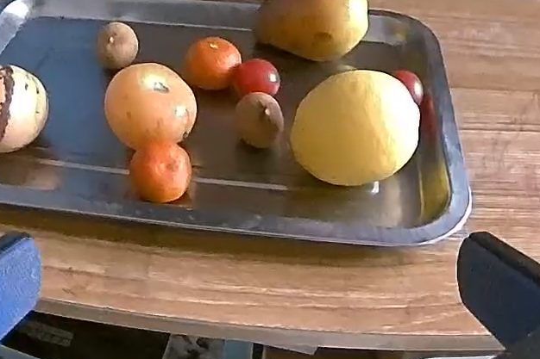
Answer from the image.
[request] If a laser pointer held at the striped pale melon put its dot on the orange seen at x=151, y=105, in which direction across the image was it shining, left or right?
[reply] right
[request] Of the left or right border of the picture, which does the orange seen at x=151, y=105 sit away from?
[reply] right
[request] If the centre marker had to be moved to sit on the striped pale melon, should the marker go left or right?
[reply] left
